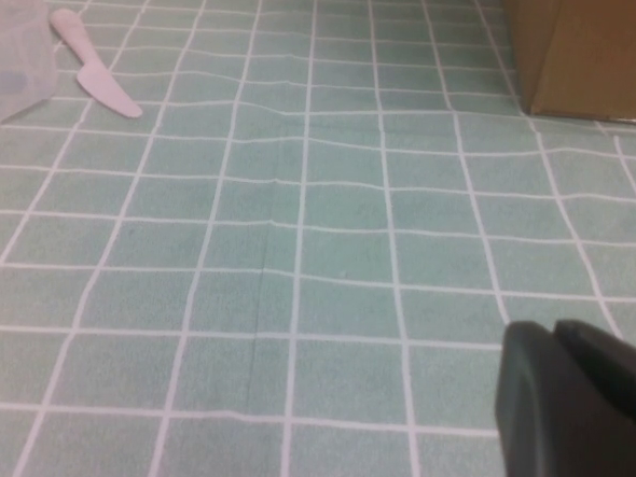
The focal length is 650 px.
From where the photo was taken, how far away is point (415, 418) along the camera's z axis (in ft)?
0.834

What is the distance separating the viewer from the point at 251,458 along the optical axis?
23.8 centimetres

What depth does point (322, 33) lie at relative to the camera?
1.719 feet

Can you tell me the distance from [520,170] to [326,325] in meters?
0.169

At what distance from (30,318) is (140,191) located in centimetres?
9.9

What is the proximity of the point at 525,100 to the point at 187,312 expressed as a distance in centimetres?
27.9

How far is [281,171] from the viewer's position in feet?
1.236

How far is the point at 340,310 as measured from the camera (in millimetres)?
295

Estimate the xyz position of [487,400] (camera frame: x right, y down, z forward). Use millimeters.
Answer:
(68, 65, 262)

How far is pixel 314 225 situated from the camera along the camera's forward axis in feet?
1.116

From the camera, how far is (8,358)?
267mm

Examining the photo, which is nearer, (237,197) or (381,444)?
(381,444)

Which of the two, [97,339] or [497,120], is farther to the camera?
[497,120]

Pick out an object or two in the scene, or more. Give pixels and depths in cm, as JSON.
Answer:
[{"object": "cardboard box", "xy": [583, 43], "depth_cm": 40.0}]

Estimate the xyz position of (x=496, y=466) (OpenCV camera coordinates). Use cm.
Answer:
(6.5, 8.3, 24.0)

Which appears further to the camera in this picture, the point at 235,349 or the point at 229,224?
the point at 229,224

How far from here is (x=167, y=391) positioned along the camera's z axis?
0.258 m

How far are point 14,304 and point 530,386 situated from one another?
0.260m
